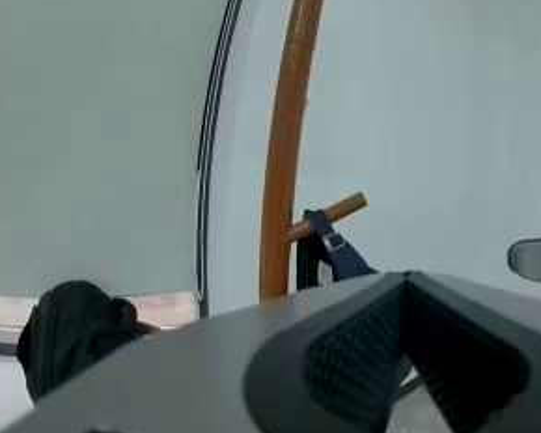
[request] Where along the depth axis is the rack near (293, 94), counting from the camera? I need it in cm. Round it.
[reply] approximately 24 centimetres
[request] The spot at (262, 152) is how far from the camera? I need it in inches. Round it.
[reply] approximately 25 inches
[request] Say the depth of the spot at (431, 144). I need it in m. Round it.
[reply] approximately 0.86 metres
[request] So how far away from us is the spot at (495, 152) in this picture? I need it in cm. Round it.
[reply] approximately 85 centimetres
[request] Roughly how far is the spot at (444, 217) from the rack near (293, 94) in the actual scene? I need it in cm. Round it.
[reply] approximately 99 centimetres
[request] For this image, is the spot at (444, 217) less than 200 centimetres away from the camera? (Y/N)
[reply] Y
